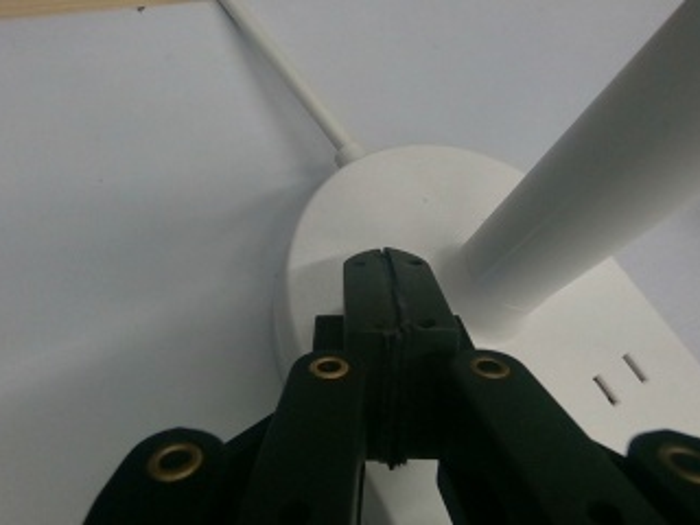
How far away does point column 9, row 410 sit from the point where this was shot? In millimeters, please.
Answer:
114 millimeters from the camera.
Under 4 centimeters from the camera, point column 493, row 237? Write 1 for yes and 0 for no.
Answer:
0
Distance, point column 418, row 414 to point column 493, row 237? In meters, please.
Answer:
They're about 0.042 meters apart.
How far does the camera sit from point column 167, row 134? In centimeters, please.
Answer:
It's 16.1 centimeters away.
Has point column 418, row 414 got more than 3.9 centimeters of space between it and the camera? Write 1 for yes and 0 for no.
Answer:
1
